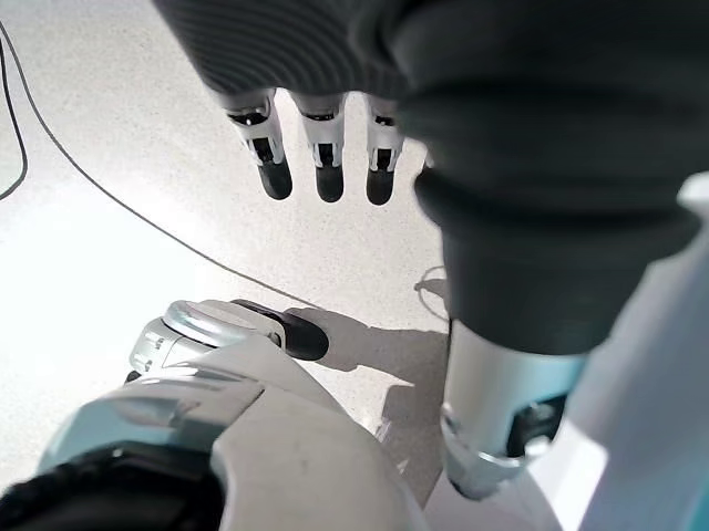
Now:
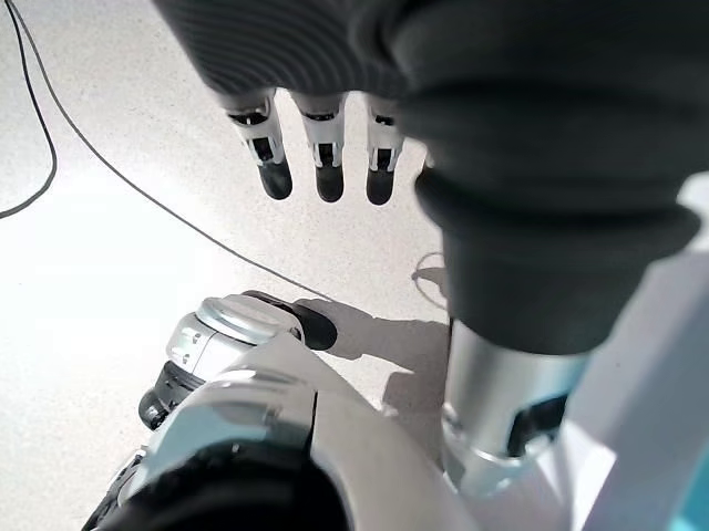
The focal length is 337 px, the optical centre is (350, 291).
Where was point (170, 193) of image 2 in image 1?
[153, 200]
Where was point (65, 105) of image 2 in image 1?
[46, 114]
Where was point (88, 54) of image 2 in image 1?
[71, 64]
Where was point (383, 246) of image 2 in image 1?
[376, 251]
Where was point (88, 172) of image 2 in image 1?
[69, 181]
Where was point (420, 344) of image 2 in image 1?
[417, 353]
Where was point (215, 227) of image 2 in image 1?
[200, 235]
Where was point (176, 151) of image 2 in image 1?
[160, 158]
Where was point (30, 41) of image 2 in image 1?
[12, 52]
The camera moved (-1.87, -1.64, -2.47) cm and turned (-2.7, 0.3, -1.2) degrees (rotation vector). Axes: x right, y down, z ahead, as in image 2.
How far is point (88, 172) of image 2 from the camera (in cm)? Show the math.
Match in image 1: (69, 181)
Lens distortion: small
Without the rotation = (69, 181) rotated by (2.7, -0.3, 1.2) degrees = (64, 157)
Parallax in x = 64 − 88 = -24 px
Pixels from centre = 64 − 350 = -286 px
Depth = (focal length × move right − pixels from centre × move ahead) / parallax = (337 × (-1.87) − (-286) × (-2.47)) / (-24) = (-630.19 − 706.42) / (-24) = -1336.61 / (-24) = 55.7 cm
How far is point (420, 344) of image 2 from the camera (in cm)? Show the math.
Match in image 1: (417, 353)
Lens distortion: small
Without the rotation = (417, 353) rotated by (2.7, -0.3, 1.2) degrees = (414, 338)
Parallax in x = 414 − 420 = -6 px, too small to triangulate
Depth ≈ 69.8 cm
